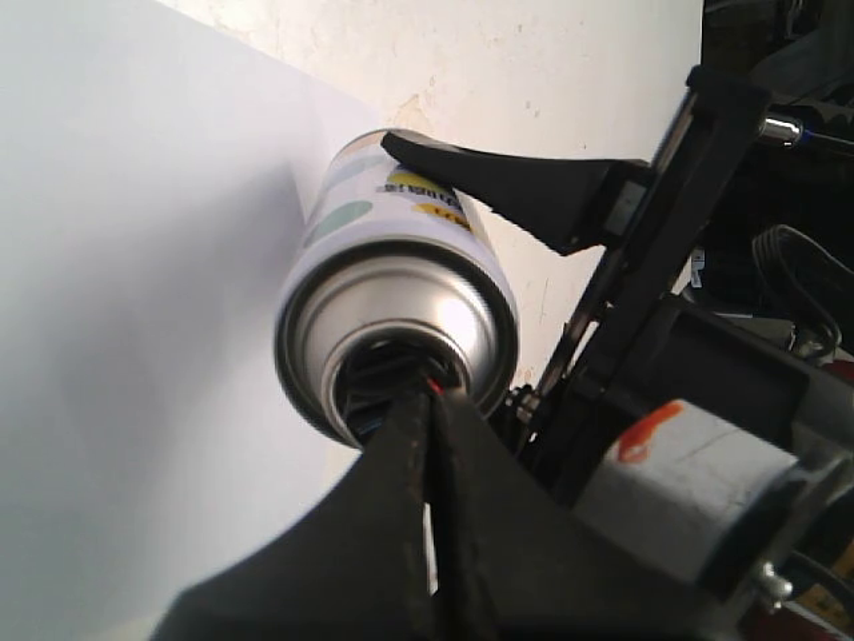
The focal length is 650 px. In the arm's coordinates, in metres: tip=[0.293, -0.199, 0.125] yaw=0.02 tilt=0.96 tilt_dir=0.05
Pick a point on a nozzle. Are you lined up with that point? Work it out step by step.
Nozzle: at (390, 367)
Going straight down, the gripper lands at: (35, 305)
Offset right in the image ~ 0.011 m
Offset up in the image ~ 0.010 m (as if seen from straight overhead; perspective puts the point's pixel below the landing spot)
Image right, in the arm's axes = (cos(yaw), sin(yaw)) = (cos(0.02), sin(0.02)) = (1.000, 0.020)
Image up, in the arm's axes = (-sin(yaw), cos(yaw)) = (-0.020, 1.000)
Move = offset right * image right + offset up * image up = 0.011 * (1.000, 0.020) + 0.010 * (-0.020, 1.000) = (0.011, 0.010) m
Target = tip + move = (0.293, -0.199) + (0.011, 0.010) = (0.304, -0.189) m
Length of the move = sqrt(0.011**2 + 0.010**2) = 0.015 m
Lined up (within 0.02 m)? 0.015 < 0.02, so yes
